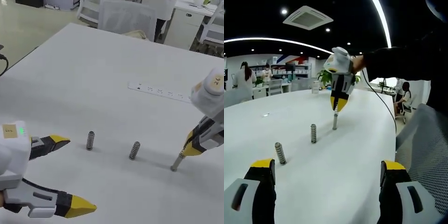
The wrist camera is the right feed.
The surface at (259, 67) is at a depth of 370.5 cm.
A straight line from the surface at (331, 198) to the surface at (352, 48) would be 612.0 cm long.
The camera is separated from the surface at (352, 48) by 481.4 cm.
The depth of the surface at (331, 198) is 12.1 cm.
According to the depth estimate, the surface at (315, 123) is 39.4 cm from the camera.
